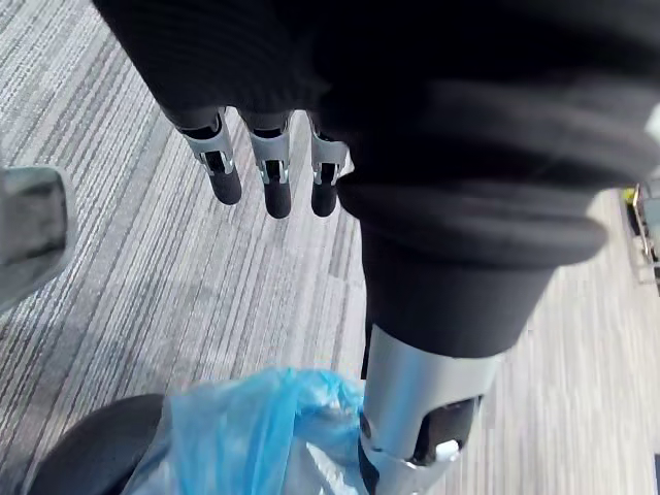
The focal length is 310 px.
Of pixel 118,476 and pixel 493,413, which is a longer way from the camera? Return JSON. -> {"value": "pixel 493,413"}
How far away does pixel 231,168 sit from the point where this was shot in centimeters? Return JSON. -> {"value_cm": 14.7}
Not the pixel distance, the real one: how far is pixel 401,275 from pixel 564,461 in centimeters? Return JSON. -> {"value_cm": 118.8}
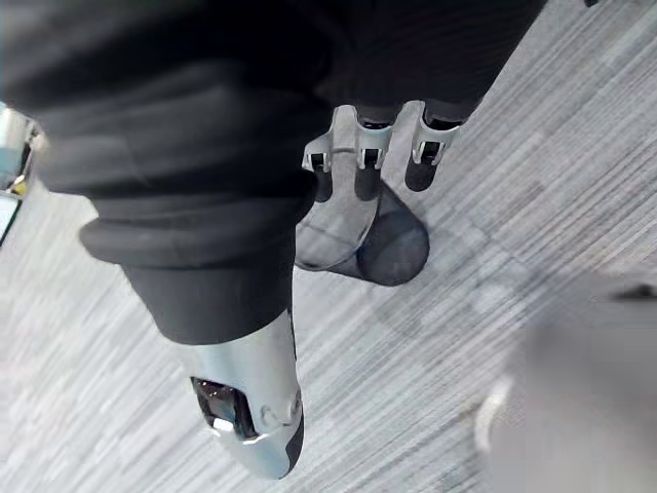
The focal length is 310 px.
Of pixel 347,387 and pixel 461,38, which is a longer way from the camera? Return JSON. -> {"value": "pixel 347,387"}
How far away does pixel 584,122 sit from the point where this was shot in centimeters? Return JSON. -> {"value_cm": 54.9}
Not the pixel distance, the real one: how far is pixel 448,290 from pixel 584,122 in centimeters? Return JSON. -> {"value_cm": 37.9}
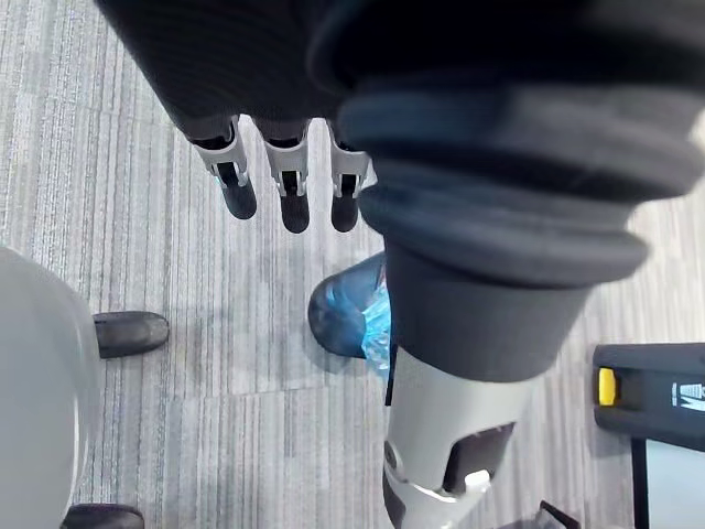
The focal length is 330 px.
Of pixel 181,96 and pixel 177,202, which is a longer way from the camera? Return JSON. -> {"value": "pixel 177,202"}
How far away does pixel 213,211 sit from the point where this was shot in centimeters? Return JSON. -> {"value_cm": 58.6}
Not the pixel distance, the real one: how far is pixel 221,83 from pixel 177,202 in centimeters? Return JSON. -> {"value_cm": 57.1}
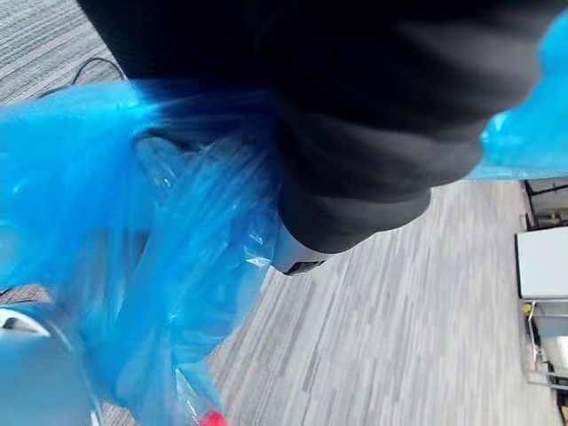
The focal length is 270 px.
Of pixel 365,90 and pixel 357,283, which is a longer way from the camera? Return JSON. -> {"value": "pixel 357,283"}
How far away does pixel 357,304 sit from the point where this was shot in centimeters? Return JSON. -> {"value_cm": 105.0}
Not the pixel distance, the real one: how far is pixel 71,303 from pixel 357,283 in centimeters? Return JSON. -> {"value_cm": 102.8}
